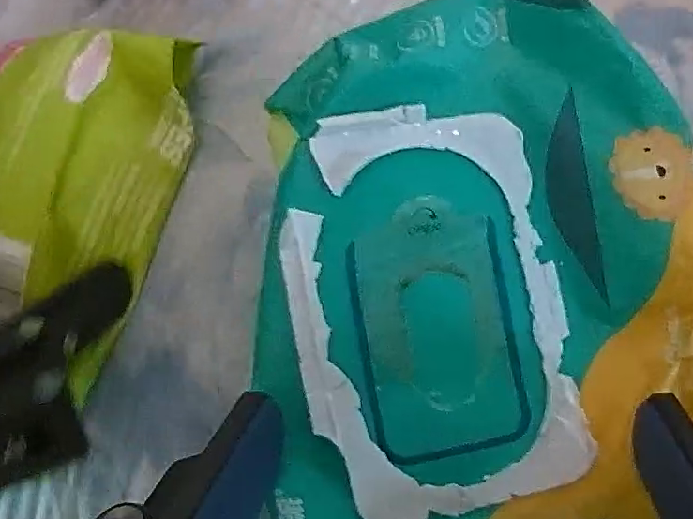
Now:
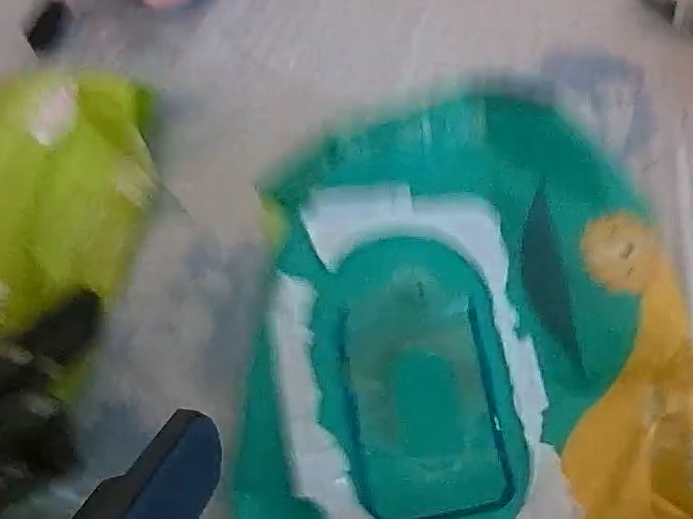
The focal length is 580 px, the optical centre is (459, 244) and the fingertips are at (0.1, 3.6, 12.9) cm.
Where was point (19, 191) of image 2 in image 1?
[47, 150]
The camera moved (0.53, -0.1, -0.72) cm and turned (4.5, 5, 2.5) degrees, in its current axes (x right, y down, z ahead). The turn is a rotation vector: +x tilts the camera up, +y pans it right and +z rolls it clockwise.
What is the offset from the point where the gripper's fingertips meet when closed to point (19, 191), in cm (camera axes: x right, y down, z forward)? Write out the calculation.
In image 1: (47, 150)
Lens distortion: too large to triangulate
Depth ≈ 14.5 cm
Right of the camera ≈ -14.1 cm
Down from the camera ≈ -1.7 cm
Offset = (right, down, depth) - fingertips = (-14.1, -1.7, 14.5) - (0.1, 3.6, 12.9) = (-14.2, -5.3, 1.6) cm
Would the fingertips close on that exact spot? no
